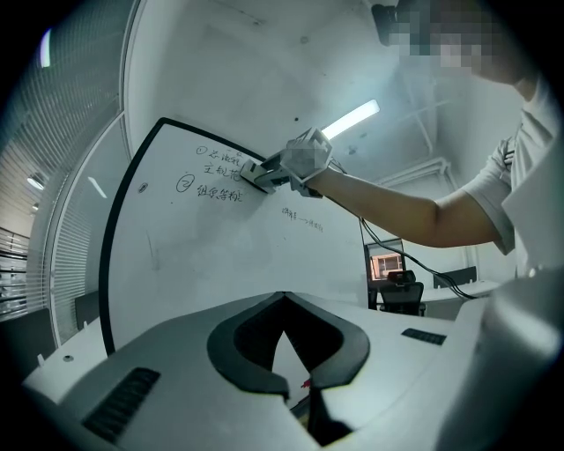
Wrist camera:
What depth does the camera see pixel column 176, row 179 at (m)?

0.238 m

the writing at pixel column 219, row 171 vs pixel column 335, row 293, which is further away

Pixel column 335, row 293

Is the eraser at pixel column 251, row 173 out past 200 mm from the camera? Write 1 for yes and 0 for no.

1

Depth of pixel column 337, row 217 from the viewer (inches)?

27.1 in

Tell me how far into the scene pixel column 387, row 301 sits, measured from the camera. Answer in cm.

142.2 cm

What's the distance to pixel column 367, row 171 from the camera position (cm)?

210.5 cm

